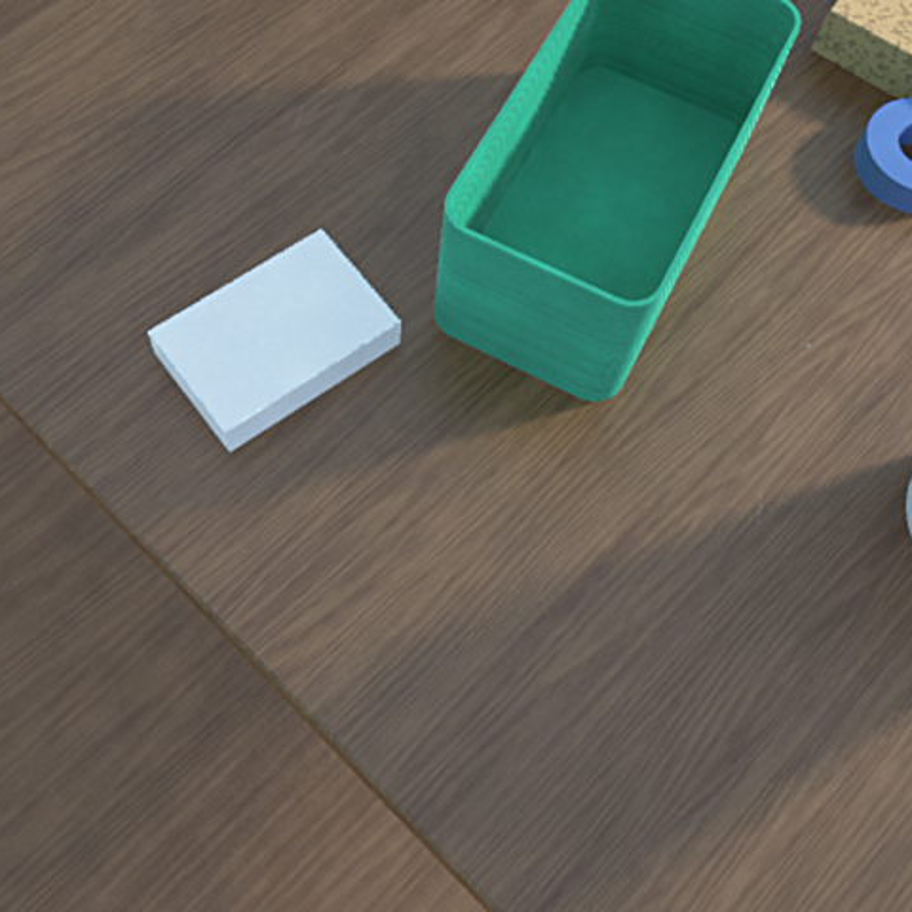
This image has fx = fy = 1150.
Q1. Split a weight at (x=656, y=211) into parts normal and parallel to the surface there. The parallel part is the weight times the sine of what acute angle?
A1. 0°.

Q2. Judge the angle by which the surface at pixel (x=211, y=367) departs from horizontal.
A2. 0°.

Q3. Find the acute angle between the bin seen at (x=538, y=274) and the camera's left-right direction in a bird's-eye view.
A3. 63°.

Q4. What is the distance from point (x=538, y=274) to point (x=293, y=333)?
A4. 13.2 cm.

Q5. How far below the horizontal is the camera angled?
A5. 66°.

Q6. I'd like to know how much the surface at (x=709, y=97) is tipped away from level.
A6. 90°.

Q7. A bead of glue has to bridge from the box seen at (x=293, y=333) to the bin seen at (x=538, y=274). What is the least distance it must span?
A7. 2.3 cm.

